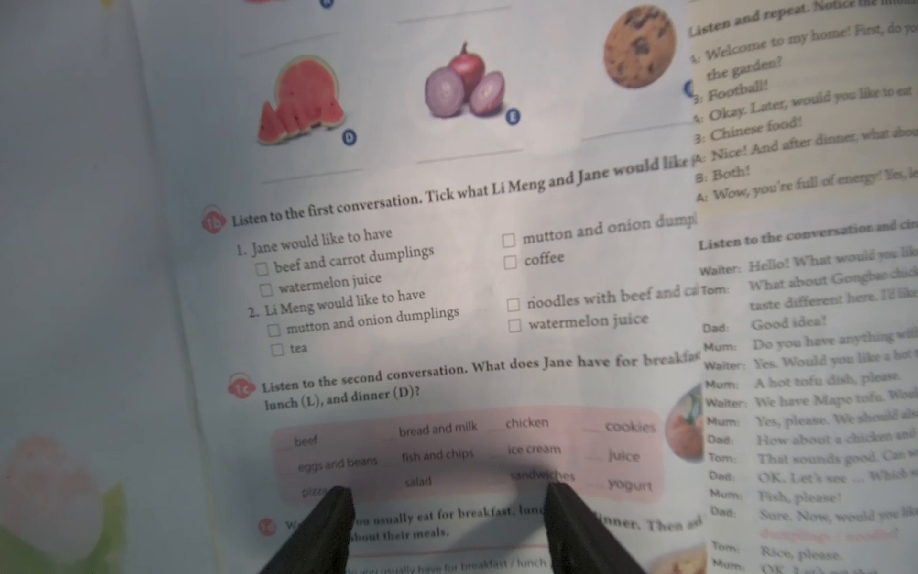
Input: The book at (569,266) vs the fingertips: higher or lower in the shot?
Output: higher
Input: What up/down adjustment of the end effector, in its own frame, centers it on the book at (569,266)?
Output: up: 5.4 cm
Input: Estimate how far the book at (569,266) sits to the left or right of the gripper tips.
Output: right: 3.4 cm
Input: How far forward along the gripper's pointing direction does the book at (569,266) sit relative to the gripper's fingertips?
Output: ~2.6 cm
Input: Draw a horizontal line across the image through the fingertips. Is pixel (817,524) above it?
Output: no
